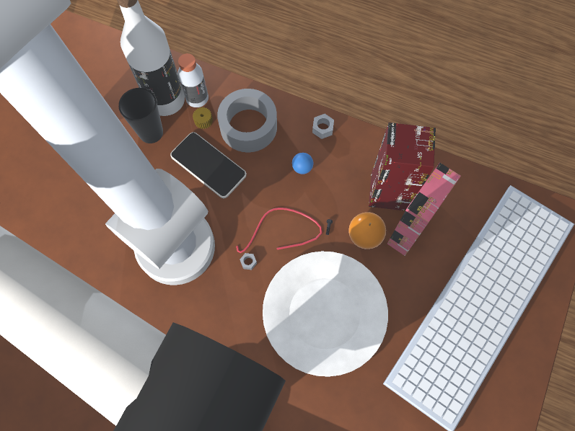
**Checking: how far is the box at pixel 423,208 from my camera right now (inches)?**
33.8

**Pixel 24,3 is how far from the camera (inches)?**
19.2

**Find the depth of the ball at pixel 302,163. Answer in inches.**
41.1

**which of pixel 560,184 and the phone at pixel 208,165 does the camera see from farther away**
pixel 560,184

